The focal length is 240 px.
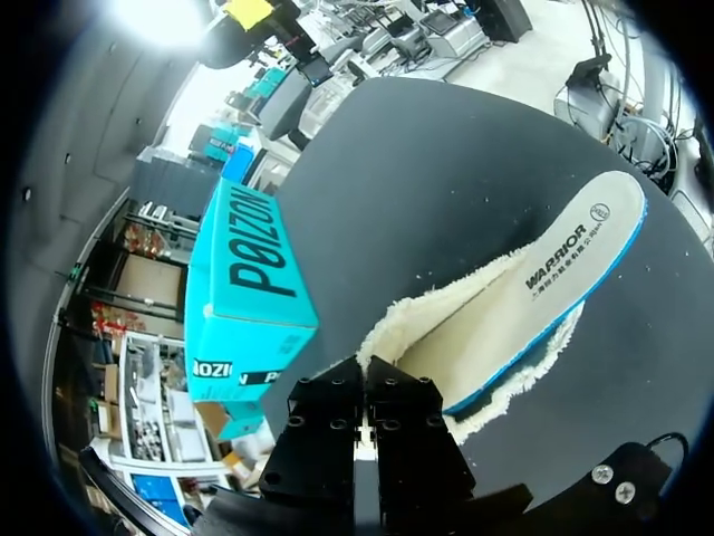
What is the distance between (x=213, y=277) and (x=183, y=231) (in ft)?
12.43

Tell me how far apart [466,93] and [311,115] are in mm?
2744

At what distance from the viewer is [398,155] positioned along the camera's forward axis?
29.8 centimetres

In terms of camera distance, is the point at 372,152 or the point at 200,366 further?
the point at 372,152

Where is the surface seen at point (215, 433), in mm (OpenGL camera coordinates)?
(-979, -1049, -1060)

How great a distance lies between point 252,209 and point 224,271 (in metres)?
0.22

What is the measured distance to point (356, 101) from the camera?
42.8 cm

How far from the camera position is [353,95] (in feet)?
1.47

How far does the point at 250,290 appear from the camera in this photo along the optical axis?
10.92 inches

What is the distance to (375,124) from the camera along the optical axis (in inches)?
13.94

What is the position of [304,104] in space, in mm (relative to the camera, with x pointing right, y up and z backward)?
(-280, 796, -865)

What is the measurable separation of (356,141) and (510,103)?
10.70 inches

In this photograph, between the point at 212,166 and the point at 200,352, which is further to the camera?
the point at 212,166

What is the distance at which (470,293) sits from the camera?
153 millimetres

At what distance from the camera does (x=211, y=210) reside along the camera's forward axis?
474 mm

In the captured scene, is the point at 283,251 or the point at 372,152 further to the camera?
the point at 283,251

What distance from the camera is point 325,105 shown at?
234.6 cm

